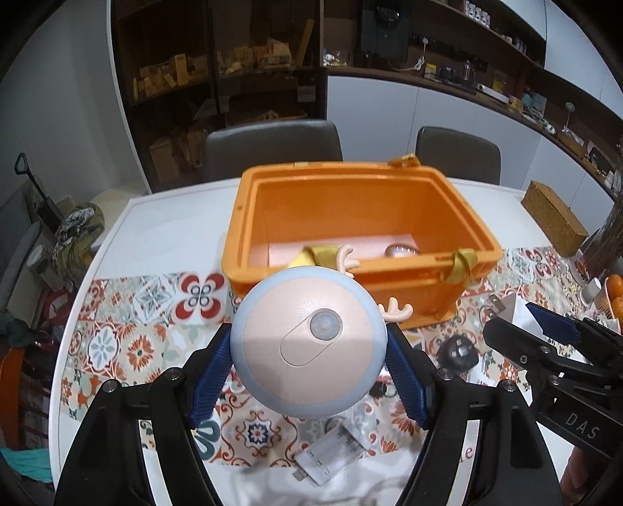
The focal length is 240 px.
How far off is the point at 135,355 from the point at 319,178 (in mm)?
374

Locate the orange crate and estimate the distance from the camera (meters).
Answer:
[393,288], 0.213 meters

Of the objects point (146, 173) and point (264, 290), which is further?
point (146, 173)

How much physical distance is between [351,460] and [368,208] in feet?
1.125

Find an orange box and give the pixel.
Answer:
(335,249)

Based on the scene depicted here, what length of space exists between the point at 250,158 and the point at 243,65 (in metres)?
0.580

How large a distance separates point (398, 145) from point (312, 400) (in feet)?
3.552

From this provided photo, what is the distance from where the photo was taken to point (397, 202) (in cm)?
34.9

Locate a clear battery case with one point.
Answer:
(331, 453)

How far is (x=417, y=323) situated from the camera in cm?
29.2

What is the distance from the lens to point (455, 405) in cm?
5.5

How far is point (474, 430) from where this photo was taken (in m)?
0.198

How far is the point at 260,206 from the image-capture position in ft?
1.008

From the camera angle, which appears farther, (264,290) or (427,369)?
(264,290)

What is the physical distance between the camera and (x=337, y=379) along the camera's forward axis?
8.4 centimetres

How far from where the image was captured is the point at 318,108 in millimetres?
821

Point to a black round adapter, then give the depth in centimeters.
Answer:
(457, 352), 25.1 centimeters

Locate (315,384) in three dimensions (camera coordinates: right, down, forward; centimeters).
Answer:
(0.3, 4.6, 8.4)

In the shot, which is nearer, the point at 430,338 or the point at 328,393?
the point at 328,393

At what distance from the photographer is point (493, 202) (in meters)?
0.533

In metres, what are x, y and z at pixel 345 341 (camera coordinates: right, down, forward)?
(0.014, 0.030, 0.089)
